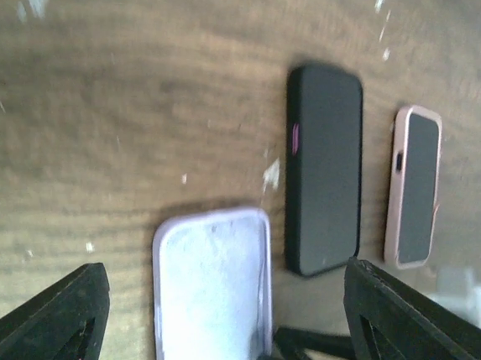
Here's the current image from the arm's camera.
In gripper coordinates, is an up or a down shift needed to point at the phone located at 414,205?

Down.

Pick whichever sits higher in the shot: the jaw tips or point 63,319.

The jaw tips.

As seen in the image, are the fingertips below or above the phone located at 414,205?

Below.

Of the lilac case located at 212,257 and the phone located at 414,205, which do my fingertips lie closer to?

The lilac case.

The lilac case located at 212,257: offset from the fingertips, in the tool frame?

Left: 0.7 cm / down: 6.3 cm / forward: 8.3 cm.

